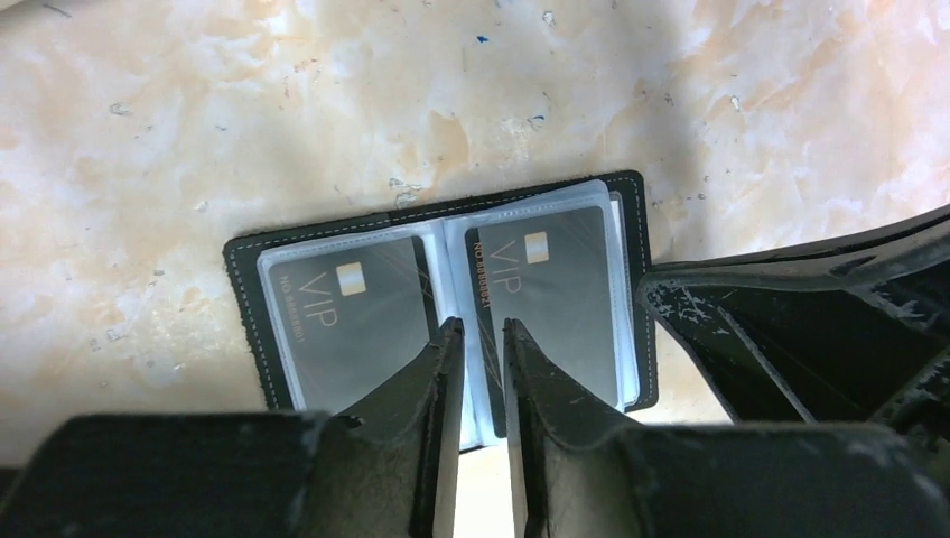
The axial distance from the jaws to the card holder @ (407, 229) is 4.1 centimeters.
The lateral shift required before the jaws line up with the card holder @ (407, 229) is 2.7 centimeters to the left.
